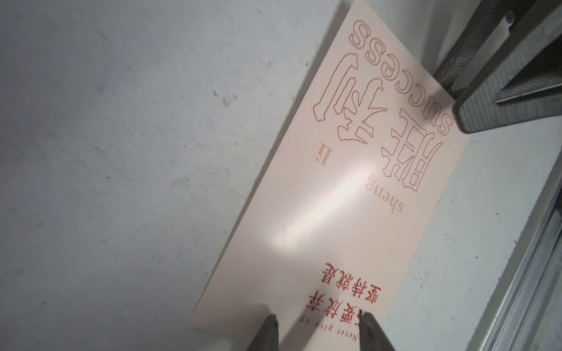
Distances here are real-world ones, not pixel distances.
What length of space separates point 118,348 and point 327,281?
3.44 inches

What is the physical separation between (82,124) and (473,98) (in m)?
0.154

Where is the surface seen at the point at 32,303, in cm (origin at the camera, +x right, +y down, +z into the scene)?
(-7.7, 3.7, 7.6)

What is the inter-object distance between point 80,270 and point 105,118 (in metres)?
0.048

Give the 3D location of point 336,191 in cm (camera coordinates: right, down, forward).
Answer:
(2.7, 0.7, 11.0)

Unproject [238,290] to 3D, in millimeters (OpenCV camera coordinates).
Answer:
(-18, 47, 99)

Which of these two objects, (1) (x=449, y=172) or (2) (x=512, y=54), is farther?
(1) (x=449, y=172)

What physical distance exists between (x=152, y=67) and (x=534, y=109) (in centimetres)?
15.8

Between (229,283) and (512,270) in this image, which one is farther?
(512,270)

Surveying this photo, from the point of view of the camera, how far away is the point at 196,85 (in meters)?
0.088

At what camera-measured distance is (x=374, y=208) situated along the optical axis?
11.9cm

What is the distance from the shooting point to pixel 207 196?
0.302 feet

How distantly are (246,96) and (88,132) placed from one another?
2.11 inches

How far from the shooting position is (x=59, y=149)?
7.6 centimetres

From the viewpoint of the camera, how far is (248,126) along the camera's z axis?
0.096 m

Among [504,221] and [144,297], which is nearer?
[144,297]

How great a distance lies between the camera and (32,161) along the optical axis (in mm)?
74

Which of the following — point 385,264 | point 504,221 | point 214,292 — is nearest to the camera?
point 214,292

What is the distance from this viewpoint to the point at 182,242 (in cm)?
9.0

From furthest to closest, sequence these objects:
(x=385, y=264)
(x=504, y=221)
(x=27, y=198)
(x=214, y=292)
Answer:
1. (x=504, y=221)
2. (x=385, y=264)
3. (x=214, y=292)
4. (x=27, y=198)

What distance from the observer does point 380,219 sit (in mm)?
122

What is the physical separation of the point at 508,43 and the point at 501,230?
0.152 m

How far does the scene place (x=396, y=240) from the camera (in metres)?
0.128
